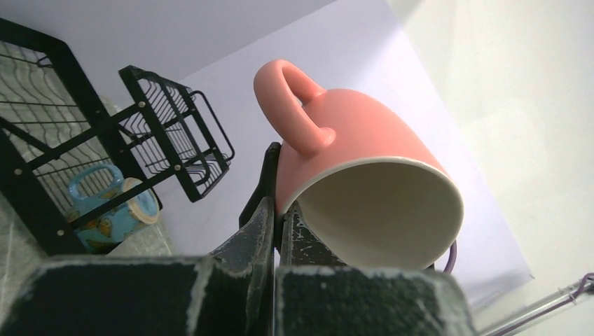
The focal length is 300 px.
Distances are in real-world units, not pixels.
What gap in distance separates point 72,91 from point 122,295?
782 mm

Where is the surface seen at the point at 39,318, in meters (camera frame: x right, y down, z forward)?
(-0.026, 0.015, 0.030)

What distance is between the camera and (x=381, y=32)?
0.923m

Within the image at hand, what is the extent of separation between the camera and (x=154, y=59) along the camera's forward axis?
31.23 inches

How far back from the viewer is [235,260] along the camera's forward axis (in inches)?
3.00

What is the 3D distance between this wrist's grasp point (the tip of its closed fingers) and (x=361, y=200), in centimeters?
5.3

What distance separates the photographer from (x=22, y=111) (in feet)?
1.669

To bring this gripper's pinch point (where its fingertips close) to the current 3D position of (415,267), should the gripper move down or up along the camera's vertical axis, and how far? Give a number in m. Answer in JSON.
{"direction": "down", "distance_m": 0.030}

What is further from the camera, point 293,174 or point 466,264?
point 466,264

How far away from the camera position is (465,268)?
33.48 inches

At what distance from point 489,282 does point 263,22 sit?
0.980 m

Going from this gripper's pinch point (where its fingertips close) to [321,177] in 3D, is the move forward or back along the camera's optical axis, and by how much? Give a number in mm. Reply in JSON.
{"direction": "back", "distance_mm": 35}

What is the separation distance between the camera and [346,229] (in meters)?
0.174

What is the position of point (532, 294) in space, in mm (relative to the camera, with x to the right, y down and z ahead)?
(669, 353, 849)

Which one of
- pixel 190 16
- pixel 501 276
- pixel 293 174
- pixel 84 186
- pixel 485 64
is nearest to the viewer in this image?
pixel 293 174

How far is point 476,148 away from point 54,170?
1035 millimetres

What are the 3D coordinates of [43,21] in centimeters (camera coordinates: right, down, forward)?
(-47.9, -28.1, 56.6)

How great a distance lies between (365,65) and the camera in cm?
91.2

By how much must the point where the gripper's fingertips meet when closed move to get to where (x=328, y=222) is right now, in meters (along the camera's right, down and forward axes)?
(0.024, 0.013, 0.024)

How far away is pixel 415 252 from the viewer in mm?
152

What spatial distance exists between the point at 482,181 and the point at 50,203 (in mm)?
997

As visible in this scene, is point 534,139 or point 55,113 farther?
point 534,139

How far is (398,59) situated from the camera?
912mm

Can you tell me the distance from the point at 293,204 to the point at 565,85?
3.835 ft

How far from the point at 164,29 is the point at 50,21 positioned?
0.217 m

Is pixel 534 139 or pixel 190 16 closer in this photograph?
pixel 190 16

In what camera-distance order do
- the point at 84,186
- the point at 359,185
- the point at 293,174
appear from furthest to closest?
the point at 84,186 → the point at 359,185 → the point at 293,174
